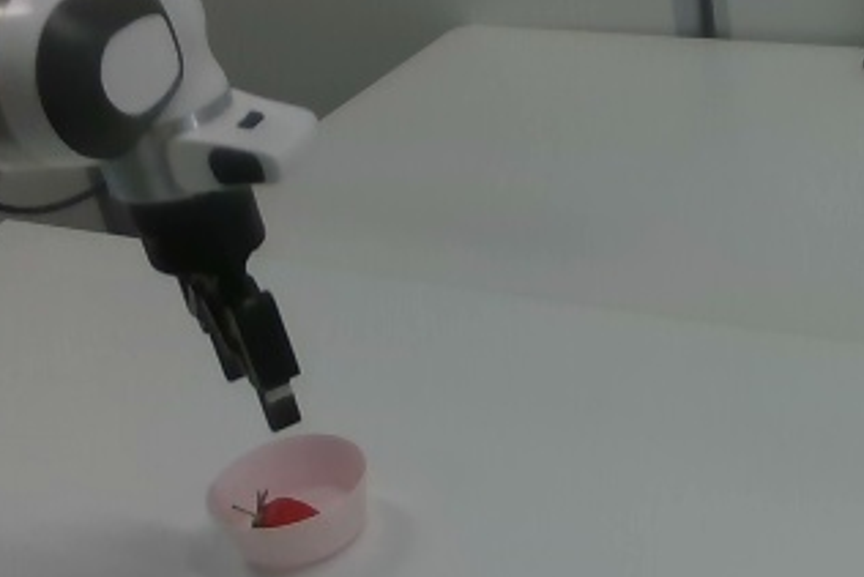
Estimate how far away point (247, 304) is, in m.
1.025
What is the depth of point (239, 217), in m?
1.036
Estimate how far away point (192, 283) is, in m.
1.083
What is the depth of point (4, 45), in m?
0.868
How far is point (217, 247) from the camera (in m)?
1.031
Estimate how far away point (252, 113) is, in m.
1.010
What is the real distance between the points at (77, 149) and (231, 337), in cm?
19.9
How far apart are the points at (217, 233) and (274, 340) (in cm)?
7.4
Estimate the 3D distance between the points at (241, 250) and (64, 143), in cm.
17.3
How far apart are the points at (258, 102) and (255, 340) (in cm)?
14.7
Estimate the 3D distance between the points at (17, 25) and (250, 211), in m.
0.209
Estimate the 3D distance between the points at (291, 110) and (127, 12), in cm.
13.7
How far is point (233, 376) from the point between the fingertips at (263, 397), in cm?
4.3
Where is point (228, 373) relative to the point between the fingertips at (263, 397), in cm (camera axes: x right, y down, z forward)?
-3.1, -1.7, 2.6
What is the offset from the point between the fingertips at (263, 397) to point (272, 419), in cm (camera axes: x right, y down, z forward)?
1.6, 1.4, -4.4
